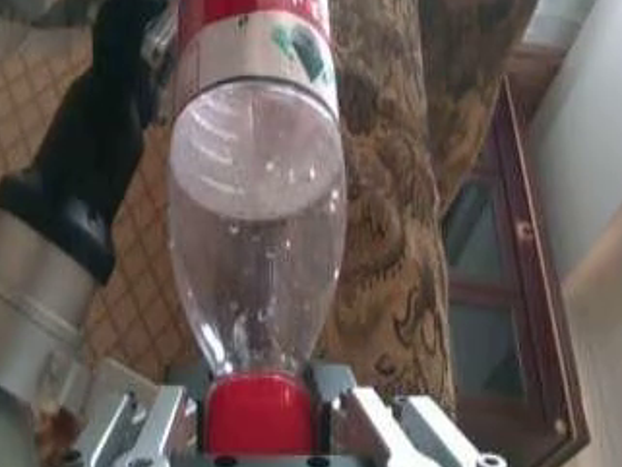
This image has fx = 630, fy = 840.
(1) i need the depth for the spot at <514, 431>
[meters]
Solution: roughly 2.64 m
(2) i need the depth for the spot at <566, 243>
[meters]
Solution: roughly 3.24 m
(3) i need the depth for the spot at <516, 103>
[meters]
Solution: roughly 3.69 m
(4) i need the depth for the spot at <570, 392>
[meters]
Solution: roughly 2.69 m
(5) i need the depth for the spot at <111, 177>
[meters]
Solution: roughly 0.36 m
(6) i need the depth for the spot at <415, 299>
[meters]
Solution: roughly 0.52 m
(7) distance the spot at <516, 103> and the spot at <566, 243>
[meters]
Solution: roughly 0.74 m
